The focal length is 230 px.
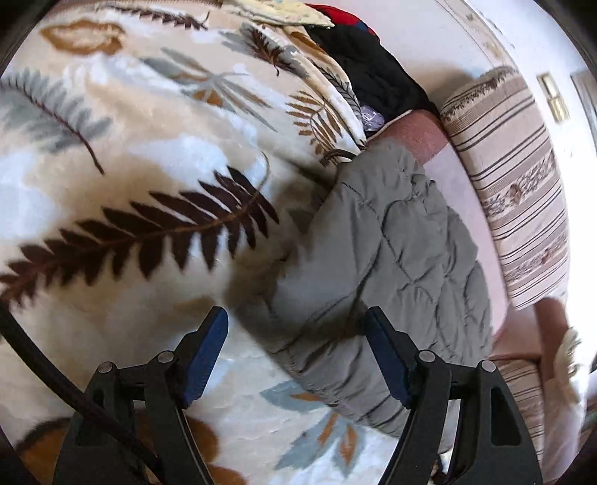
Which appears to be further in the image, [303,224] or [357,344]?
[303,224]

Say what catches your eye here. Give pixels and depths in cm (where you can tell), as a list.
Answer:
- grey quilted jacket (388, 268): 14.5 cm
- striped cushion (522, 186)

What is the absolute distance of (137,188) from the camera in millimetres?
107

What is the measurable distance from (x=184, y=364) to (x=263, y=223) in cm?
12.2

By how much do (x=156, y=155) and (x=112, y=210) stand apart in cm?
4.5

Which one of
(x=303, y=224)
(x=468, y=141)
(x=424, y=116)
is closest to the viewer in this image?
(x=303, y=224)

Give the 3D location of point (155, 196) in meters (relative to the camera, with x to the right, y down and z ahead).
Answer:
(-0.083, -0.031, 0.114)

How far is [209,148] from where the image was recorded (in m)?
0.138

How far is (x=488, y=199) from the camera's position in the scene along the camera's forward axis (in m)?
0.406

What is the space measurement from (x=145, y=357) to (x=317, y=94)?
408mm

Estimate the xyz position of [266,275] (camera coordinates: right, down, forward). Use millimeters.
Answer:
(-21, 18, 160)

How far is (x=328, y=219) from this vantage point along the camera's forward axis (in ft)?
0.434

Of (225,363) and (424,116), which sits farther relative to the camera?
(424,116)

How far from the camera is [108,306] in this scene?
0.267ft

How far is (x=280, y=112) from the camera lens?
0.250m

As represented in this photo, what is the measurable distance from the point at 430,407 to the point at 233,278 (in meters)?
0.125

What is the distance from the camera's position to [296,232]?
0.638 ft

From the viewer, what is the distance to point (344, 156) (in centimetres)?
33.1
